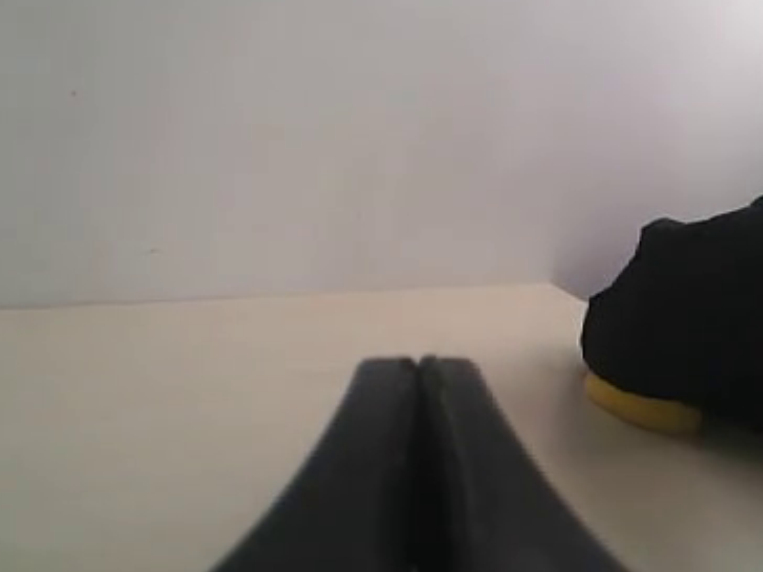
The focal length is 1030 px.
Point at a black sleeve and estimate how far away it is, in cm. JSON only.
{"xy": [738, 317], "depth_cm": 75.8}
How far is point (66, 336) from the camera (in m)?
0.728
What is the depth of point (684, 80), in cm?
114.4
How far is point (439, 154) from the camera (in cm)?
97.1
